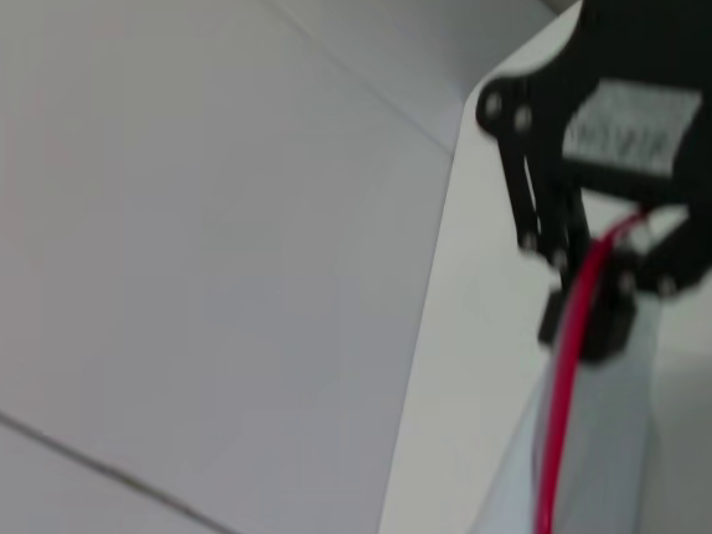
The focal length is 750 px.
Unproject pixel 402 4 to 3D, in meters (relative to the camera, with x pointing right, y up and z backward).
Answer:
(0.036, 0.204, -0.588)

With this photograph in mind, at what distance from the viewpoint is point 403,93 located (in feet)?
1.826

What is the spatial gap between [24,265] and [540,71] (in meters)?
0.306

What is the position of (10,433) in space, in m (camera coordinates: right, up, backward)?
(-0.150, -0.072, -0.332)

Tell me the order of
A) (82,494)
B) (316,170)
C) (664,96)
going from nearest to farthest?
(664,96), (82,494), (316,170)

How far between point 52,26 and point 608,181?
0.373 m

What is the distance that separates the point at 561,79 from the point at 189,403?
0.312m

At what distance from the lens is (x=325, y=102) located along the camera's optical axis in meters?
0.506

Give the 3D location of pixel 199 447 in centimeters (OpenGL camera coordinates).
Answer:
(-7.9, -9.1, -38.1)

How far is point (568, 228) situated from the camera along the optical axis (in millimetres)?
116

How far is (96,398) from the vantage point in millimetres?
358

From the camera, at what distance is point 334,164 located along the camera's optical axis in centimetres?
49.4

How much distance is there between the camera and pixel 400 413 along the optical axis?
463 mm

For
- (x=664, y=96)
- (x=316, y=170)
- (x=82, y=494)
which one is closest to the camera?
(x=664, y=96)

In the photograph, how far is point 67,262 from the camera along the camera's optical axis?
370 mm

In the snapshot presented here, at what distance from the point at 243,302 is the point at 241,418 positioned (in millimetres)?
64

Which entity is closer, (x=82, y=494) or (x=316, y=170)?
(x=82, y=494)

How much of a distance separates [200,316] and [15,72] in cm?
15.4

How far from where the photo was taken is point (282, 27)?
0.502 metres

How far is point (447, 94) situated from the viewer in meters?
0.589

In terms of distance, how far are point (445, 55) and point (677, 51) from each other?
0.523 m

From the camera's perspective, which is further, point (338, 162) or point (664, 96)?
point (338, 162)
